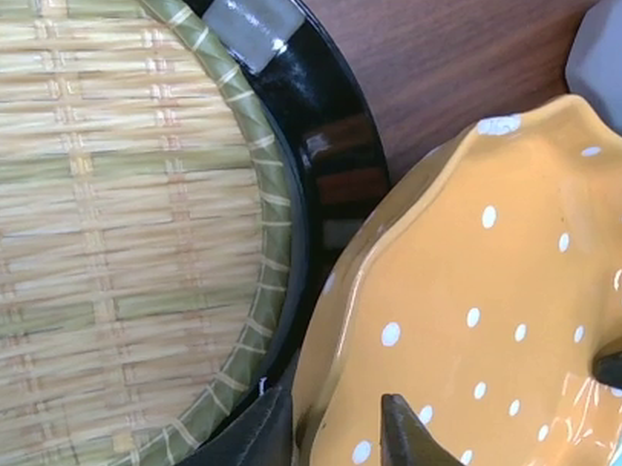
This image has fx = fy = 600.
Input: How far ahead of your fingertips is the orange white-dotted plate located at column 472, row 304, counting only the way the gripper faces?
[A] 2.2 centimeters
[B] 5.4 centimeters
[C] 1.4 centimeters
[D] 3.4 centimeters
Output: [B]
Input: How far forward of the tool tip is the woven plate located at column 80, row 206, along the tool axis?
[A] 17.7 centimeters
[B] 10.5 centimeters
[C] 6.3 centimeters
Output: [C]
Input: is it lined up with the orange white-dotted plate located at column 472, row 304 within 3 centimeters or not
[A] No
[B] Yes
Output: [A]
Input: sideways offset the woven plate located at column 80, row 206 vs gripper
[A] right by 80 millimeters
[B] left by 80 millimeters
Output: [B]
